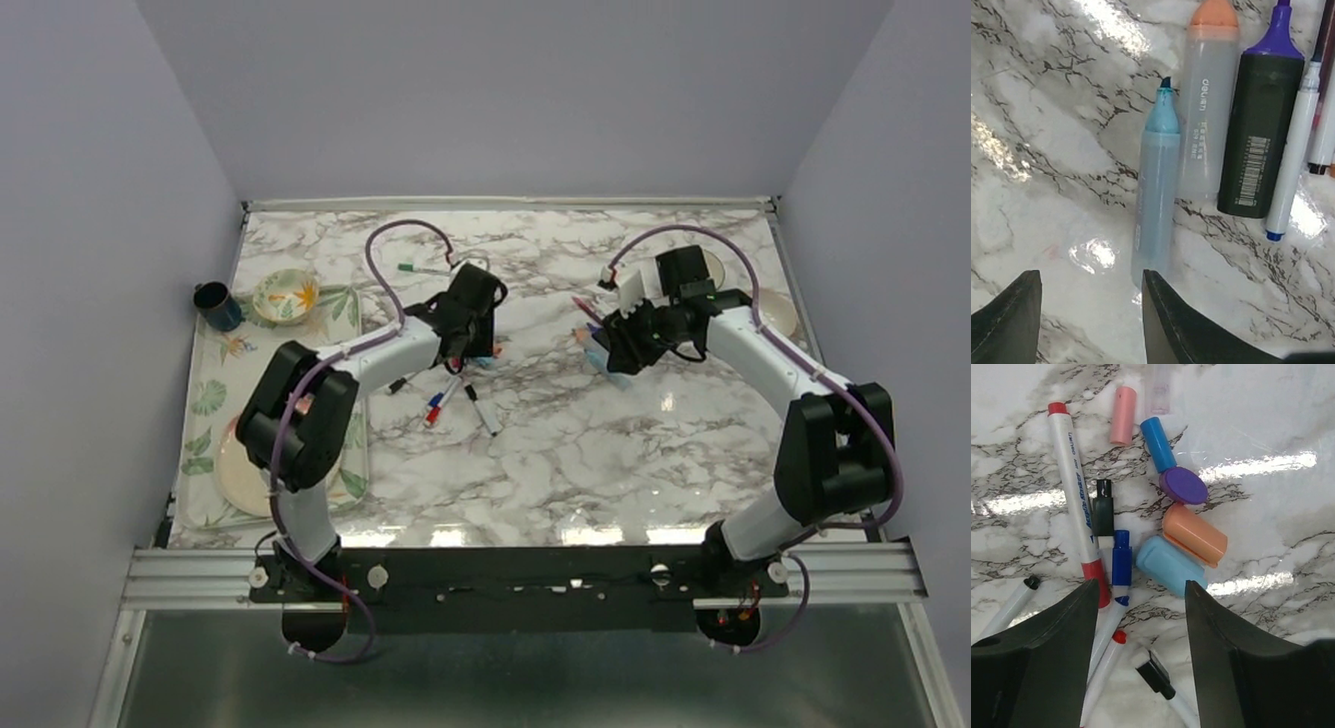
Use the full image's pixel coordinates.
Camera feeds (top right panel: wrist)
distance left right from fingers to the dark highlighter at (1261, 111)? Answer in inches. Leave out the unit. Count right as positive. +3.0
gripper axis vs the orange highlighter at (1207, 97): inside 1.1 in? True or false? false
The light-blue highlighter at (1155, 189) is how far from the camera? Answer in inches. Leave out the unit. 7.9
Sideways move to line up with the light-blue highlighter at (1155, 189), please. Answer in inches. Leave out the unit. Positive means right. +1.1
